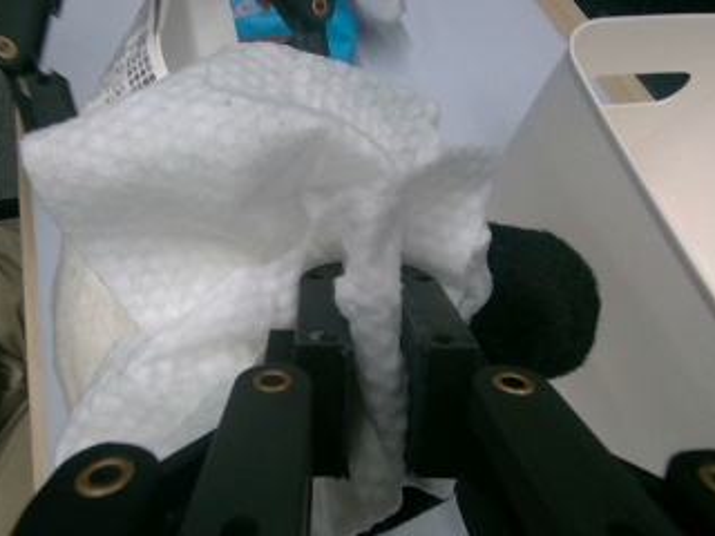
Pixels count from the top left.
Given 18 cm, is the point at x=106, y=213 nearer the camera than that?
yes
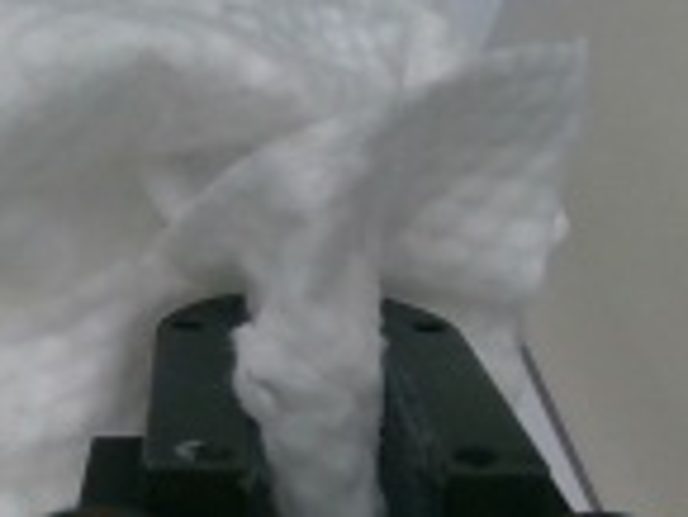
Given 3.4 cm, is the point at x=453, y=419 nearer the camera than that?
no
